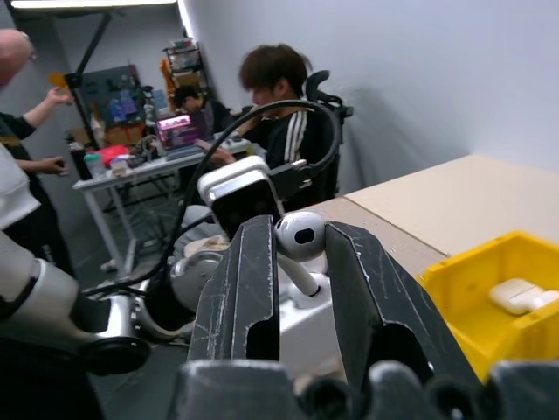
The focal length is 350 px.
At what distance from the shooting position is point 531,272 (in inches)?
15.32

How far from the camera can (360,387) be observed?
0.214 ft

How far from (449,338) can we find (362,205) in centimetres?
71.1

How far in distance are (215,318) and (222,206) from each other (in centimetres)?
15.9

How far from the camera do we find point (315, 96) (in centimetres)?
123.9

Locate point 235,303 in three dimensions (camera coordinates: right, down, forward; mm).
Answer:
(-7, 17, 63)

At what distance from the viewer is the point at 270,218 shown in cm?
9.8

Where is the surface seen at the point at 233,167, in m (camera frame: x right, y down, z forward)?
(-0.027, -0.027, 0.223)

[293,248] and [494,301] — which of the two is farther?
[494,301]

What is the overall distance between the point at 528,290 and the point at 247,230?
0.414 metres

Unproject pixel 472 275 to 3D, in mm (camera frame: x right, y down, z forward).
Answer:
(223, 75, 387)

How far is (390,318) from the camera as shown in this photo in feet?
0.200

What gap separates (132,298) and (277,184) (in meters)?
0.212

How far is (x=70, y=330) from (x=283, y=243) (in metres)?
0.297

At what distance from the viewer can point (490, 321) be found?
372 mm

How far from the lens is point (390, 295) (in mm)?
65

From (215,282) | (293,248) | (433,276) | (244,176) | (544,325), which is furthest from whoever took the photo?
(433,276)

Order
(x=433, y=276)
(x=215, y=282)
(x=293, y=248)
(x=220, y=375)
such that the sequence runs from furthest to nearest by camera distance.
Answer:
1. (x=433, y=276)
2. (x=293, y=248)
3. (x=215, y=282)
4. (x=220, y=375)

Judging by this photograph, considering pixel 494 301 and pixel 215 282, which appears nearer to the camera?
pixel 215 282

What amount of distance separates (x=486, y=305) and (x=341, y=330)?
39.5 centimetres

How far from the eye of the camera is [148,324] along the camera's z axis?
331 millimetres

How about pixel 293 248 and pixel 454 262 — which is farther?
pixel 454 262

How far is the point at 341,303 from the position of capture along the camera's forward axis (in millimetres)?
82
